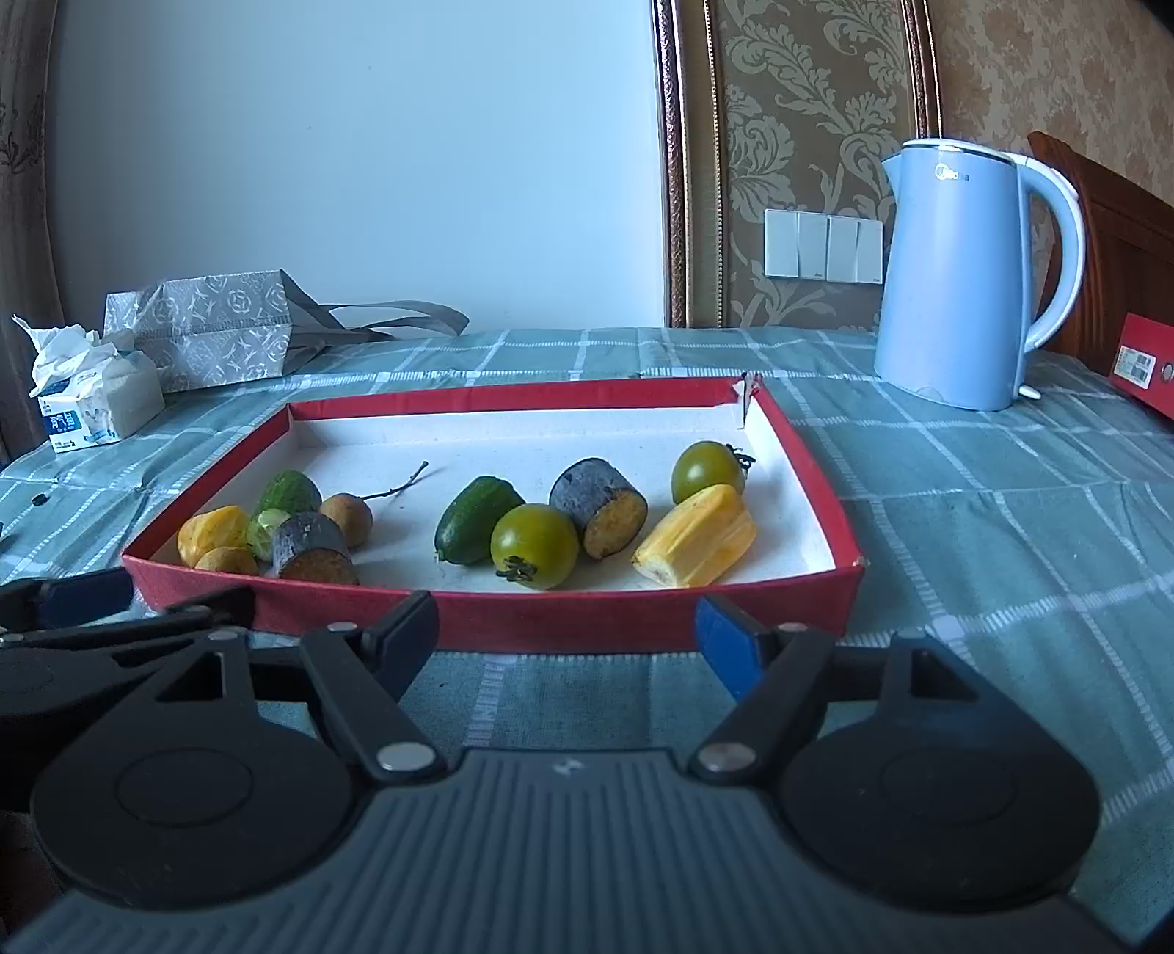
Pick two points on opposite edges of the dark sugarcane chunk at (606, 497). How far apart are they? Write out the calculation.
Physical size ~ 2.9 cm
Endpoints: (576, 526), (626, 479)
Apparent size = sqrt((626 - 576)**2 + (526 - 479)**2) = 69 px
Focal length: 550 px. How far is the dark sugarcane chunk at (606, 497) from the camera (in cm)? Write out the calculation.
Depth = focal length * physical size / apparent size = 550 * 2.9 / 69 = 23.1 cm
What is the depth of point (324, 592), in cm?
17.7
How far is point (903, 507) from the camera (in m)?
0.256
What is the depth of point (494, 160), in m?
0.669
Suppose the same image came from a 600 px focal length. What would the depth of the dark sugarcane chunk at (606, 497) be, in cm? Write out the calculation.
Depth = focal length * physical size / apparent size = 600 * 2.9 / 69 = 25.2 cm
